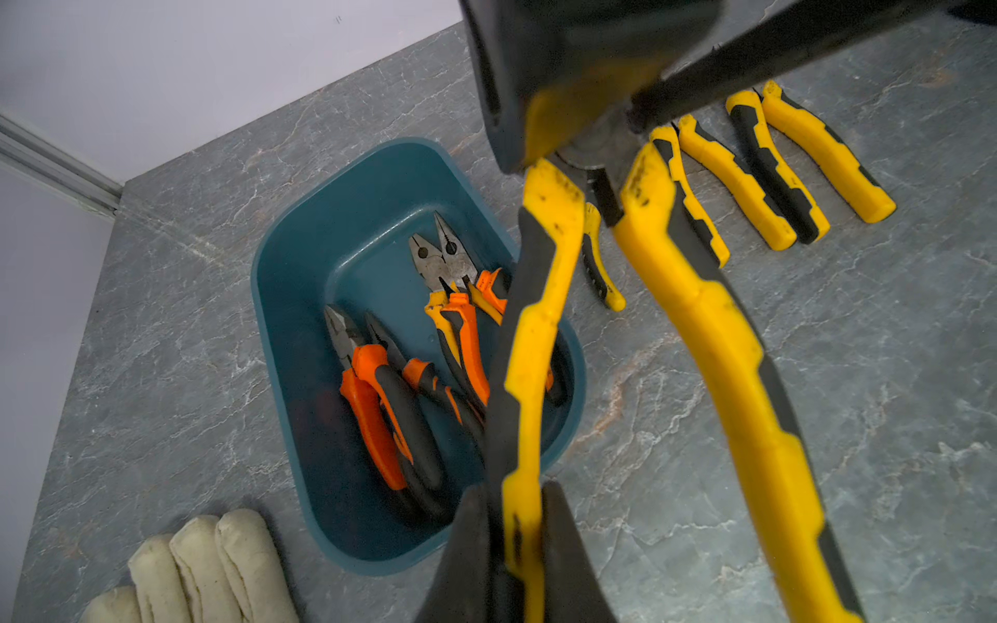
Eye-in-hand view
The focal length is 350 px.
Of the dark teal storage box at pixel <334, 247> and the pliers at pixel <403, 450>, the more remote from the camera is the dark teal storage box.
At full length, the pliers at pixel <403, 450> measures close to 15.8 cm.
